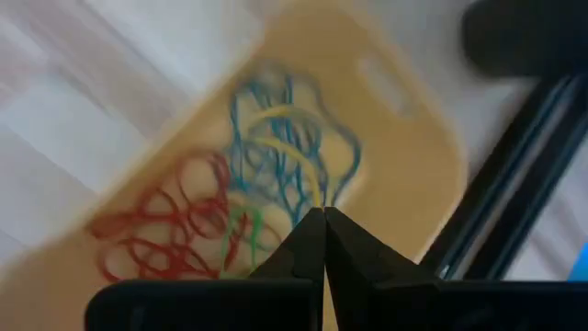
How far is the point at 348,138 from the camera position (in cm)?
23.4

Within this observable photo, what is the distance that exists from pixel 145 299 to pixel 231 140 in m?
0.17

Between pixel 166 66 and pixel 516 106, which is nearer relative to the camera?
pixel 166 66

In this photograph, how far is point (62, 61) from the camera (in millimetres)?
172

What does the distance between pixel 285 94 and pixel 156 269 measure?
0.15 meters

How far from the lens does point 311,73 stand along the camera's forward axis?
22.4cm

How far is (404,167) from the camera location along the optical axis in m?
0.24

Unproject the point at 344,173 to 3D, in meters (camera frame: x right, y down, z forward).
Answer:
(0.039, 0.004, 0.233)

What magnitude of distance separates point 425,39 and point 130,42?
0.24m

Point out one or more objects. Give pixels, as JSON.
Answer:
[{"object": "yellow band", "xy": [301, 157]}, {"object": "yellow-orange bin", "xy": [403, 157]}]

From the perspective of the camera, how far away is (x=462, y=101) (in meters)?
0.28

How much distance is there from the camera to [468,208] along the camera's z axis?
0.906ft

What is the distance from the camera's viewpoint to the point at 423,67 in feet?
0.86

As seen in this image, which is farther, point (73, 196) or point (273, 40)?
point (273, 40)

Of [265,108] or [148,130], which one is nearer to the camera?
[148,130]

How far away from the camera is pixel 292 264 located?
0.210 ft

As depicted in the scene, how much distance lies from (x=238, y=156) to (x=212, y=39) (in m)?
0.08

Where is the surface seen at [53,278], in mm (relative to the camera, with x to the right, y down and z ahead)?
(-143, 65, 174)
